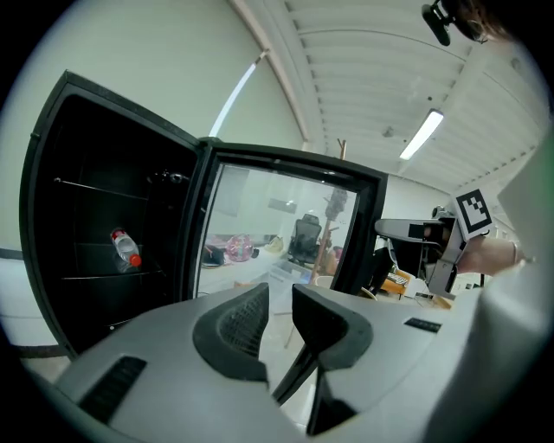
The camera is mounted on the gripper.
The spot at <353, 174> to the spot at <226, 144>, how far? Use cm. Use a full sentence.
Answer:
The distance of the spot at <353, 174> from the spot at <226, 144> is about 26.5 centimeters.
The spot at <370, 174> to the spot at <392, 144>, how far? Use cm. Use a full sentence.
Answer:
The distance of the spot at <370, 174> from the spot at <392, 144> is about 306.1 centimeters.
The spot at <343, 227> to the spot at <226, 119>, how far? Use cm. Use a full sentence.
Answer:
The distance of the spot at <343, 227> from the spot at <226, 119> is about 117.8 centimeters.
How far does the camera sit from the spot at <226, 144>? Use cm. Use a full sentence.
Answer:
The spot at <226, 144> has a depth from the camera of 25.7 centimeters.
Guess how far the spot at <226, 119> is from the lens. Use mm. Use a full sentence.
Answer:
The estimated depth of the spot at <226, 119> from the camera is 863 millimeters.
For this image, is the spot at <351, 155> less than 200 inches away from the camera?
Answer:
yes
